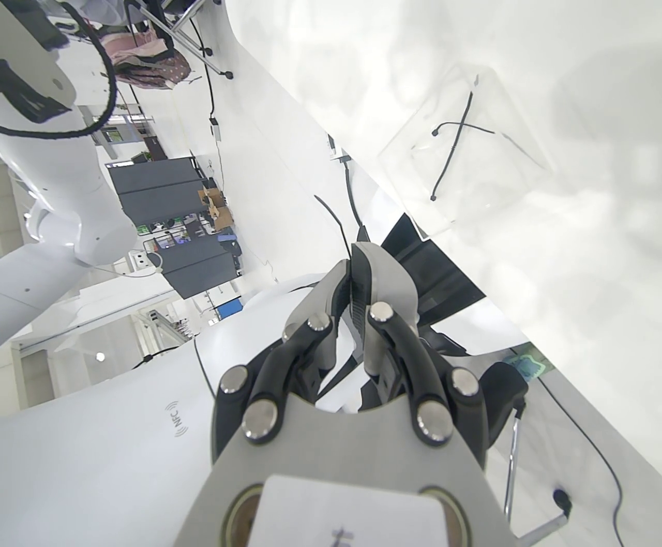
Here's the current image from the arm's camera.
point (x=195, y=289) vs point (x=505, y=456) closest: Point (x=505, y=456)
point (x=226, y=366) camera range: 30 centimetres
nearer the camera, point (x=515, y=281) or point (x=457, y=326): Point (x=515, y=281)
distance from camera to point (x=424, y=197): 24 centimetres
point (x=447, y=333) camera distance: 71 centimetres
point (x=195, y=289) / point (x=457, y=326) distance: 553 centimetres
